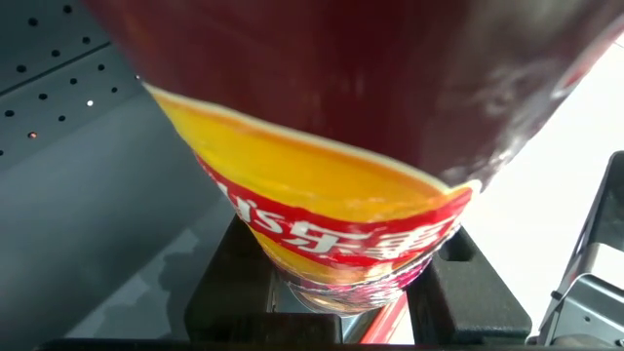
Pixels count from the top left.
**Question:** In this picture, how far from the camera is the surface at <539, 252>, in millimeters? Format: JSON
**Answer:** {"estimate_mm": 393}

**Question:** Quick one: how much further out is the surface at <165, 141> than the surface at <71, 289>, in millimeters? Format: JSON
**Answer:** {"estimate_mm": 68}

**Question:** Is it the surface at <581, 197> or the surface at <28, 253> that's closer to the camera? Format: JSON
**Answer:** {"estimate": "surface at <28, 253>"}

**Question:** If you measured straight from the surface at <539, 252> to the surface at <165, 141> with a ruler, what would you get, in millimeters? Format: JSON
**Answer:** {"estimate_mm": 447}

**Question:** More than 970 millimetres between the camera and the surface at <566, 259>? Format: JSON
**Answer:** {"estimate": false}

